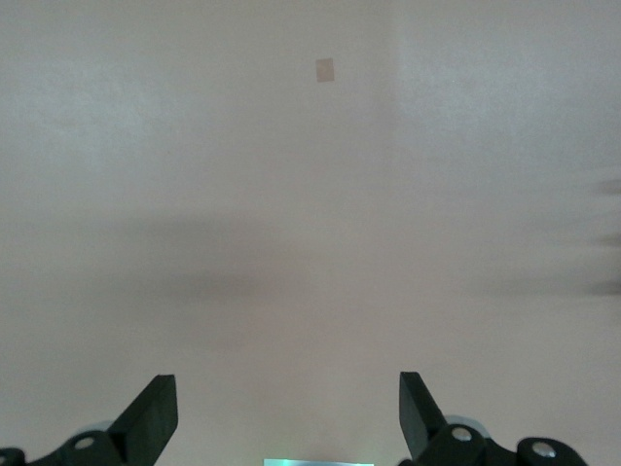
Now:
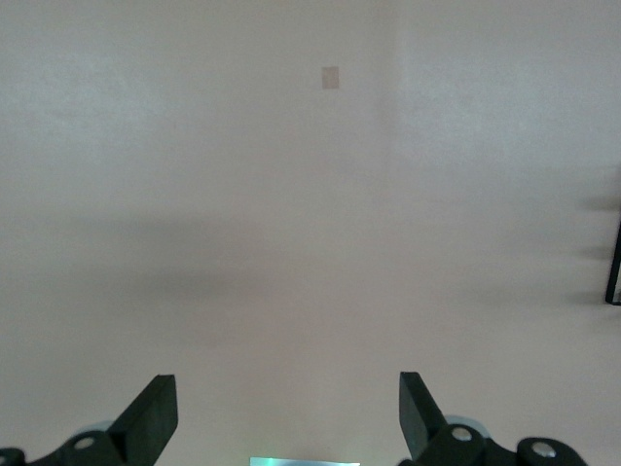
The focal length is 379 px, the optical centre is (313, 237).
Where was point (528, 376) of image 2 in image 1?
[547, 371]
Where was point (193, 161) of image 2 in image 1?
[190, 164]
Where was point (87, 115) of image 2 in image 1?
[84, 123]
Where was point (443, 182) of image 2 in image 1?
[448, 172]
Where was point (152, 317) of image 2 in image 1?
[159, 321]
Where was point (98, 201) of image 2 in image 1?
[100, 208]
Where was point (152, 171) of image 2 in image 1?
[151, 176]
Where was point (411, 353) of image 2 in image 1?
[422, 350]
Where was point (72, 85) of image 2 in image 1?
[68, 93]
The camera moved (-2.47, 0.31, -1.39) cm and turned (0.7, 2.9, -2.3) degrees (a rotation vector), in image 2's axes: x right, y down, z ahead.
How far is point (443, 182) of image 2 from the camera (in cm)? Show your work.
In image 1: (448, 172)
Lens distortion: small
Corrected for the turn = (448, 172) rotated by (-0.7, -2.9, 2.3) degrees = (429, 183)
Shift in x = 429 - 443 = -14 px
Pixels from centre = 429 - 313 = 116 px
Depth = (focal length * move right - pixels from centre * move ahead) / shift = (379 * (-2.47) - 116 * (-1.39)) / (-14) = (-936.13 - (-161.24)) / (-14) = -774.89 / (-14) = 55.3 cm
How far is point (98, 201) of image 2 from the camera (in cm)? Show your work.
In image 1: (100, 208)
Lens distortion: small
Corrected for the turn = (100, 208) rotated by (-0.7, -2.9, 2.3) degrees = (76, 203)
Shift in x = 76 - 98 = -22 px
Pixels from centre = 76 - 313 = -237 px
Depth = (focal length * move right - pixels from centre * move ahead) / shift = (379 * (-2.47) - (-237) * (-1.39)) / (-22) = (-936.13 - 329.43) / (-22) = -1265.56 / (-22) = 57.5 cm
